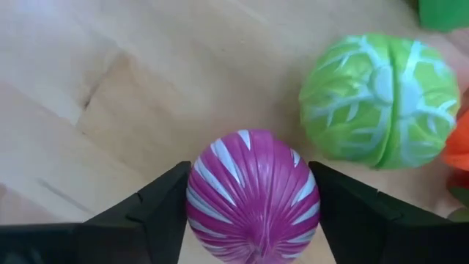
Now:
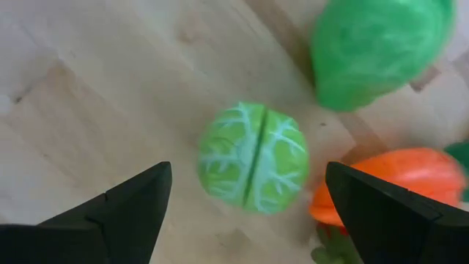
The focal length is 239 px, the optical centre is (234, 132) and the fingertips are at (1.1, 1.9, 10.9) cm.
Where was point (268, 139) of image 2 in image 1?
[403, 65]
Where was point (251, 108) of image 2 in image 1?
[366, 36]
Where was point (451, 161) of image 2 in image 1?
out of view
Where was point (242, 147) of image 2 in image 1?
[375, 79]
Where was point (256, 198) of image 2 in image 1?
[402, 143]
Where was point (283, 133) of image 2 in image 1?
[422, 54]
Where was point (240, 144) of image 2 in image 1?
[370, 77]
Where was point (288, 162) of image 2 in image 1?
[437, 88]
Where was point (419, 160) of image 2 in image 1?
out of view
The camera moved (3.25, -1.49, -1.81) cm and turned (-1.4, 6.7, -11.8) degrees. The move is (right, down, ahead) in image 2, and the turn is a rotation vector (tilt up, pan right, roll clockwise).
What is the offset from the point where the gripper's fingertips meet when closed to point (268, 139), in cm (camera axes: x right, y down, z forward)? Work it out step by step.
In image 1: (403, 65)
Lens distortion: small
With the camera's turn undone = (403, 65) rotated by (1.4, -6.7, 11.8) degrees = (375, 95)
Disparity in x = 375 − 268 = 107 px
Pixels from centre = 375 − 234 = 141 px
Depth = (focal length × move right − pixels from centre × move ahead) ÷ disparity = (239 × 3.25 − 141 × (-1.81)) ÷ 107 = (776.75 − (-255.21)) ÷ 107 = 1031.96 ÷ 107 = 9.6 cm
Right of the camera = (x − centre x) × depth ÷ focal length = (268 − 234) × 9.6 ÷ 239 = 1.4 cm
Down from the camera = (y − centre y) × depth ÷ focal length = (139 − 132) × 9.6 ÷ 239 = 0.3 cm
Offset = (right, down, depth) − fingertips = (1.4, 0.3, 9.6) − (1.1, 1.9, 10.9) = (0.3, -1.6, -1.3) cm
Between the fingers? no
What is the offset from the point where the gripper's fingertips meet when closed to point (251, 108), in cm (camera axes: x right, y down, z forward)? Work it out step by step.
In image 1: (366, 36)
Lens distortion: small
With the camera's turn undone = (366, 36) rotated by (1.4, -6.7, 11.8) degrees = (349, 60)
Disparity in x = 349 − 251 = 98 px
Pixels from centre = 349 − 234 = 115 px
Depth = (focal length × move right − pixels from centre × move ahead) ÷ disparity = (239 × 3.25 − 115 × (-1.81)) ÷ 98 = (776.75 − (-208.15)) ÷ 98 = 984.9 ÷ 98 = 10.0 cm
Right of the camera = (x − centre x) × depth ÷ focal length = (251 − 234) × 10.0 ÷ 239 = 0.7 cm
Down from the camera = (y − centre y) × depth ÷ focal length = (108 − 132) × 10.0 ÷ 239 = -1.0 cm
Offset = (right, down, depth) − fingertips = (0.7, -1.0, 10.0) − (1.1, 1.9, 10.9) = (-0.4, -2.9, -0.9) cm
Between the fingers? no
